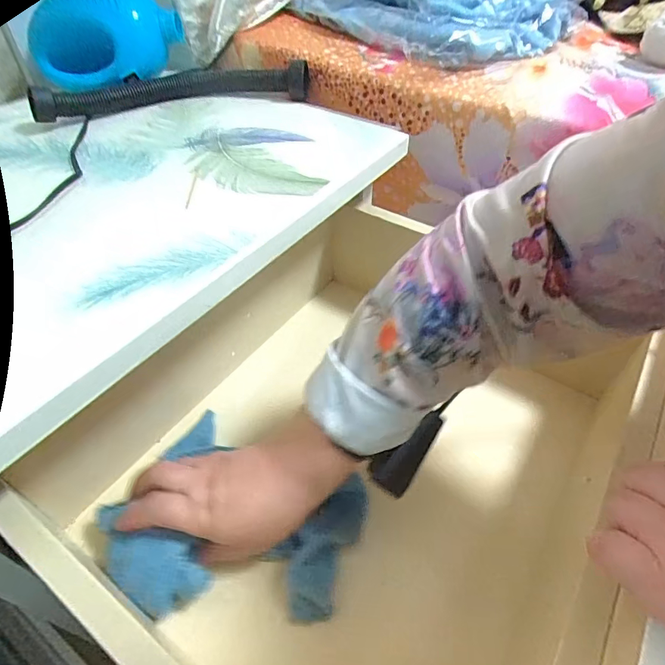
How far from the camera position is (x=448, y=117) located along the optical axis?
1.565 ft

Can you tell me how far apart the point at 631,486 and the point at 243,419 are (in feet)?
0.98

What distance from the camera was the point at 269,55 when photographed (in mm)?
561

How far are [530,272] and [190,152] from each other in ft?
1.12

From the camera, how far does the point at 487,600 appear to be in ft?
1.07

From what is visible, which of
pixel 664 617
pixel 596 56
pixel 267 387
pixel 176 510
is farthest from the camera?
pixel 596 56

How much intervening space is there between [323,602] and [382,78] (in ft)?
1.66

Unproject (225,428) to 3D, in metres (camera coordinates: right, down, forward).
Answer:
(-0.097, 0.086, 0.409)

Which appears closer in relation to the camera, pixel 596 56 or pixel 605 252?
pixel 605 252

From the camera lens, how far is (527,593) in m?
0.33

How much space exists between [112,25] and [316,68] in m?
0.22

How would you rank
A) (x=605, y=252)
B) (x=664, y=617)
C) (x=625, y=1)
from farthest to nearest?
1. (x=625, y=1)
2. (x=605, y=252)
3. (x=664, y=617)

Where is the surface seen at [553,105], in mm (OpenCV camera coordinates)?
(213, -219, 438)

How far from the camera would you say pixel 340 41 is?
1.848ft

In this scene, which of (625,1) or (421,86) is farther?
(625,1)

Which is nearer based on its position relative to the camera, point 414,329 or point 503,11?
point 414,329

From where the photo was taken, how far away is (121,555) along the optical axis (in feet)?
1.05

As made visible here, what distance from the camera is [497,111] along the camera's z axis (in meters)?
0.45

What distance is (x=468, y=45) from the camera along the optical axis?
0.48 m

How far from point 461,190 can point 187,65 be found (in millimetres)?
372

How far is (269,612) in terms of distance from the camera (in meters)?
0.32

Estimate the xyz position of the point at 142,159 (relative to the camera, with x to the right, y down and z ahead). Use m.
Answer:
(-0.178, -0.162, 0.425)

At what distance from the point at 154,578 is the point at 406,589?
0.590ft
